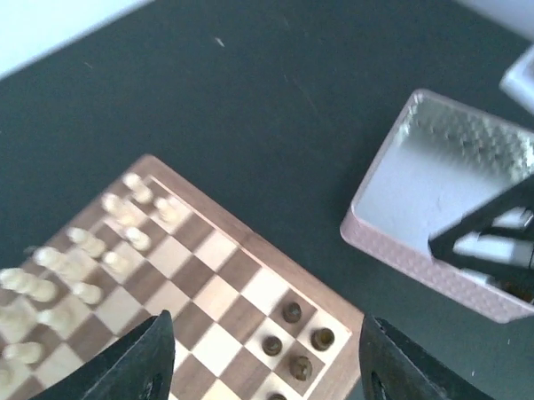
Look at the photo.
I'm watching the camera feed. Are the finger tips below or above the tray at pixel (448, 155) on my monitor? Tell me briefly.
In the camera image, the finger tips are below the tray at pixel (448, 155).
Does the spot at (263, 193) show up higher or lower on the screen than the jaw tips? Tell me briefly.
The spot at (263, 193) is higher in the picture.
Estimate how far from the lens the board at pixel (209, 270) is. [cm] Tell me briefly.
Maybe 30.7 centimeters.
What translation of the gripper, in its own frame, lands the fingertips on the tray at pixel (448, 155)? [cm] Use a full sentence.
Move 19.6 centimeters to the right, 3.4 centimeters down and 30.3 centimeters forward.
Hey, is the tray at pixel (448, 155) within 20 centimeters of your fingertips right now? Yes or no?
no
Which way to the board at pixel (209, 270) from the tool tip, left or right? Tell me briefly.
That's left.
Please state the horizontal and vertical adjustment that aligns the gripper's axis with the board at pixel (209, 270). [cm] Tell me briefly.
Go 5.3 centimeters to the left and 10.6 centimeters down.
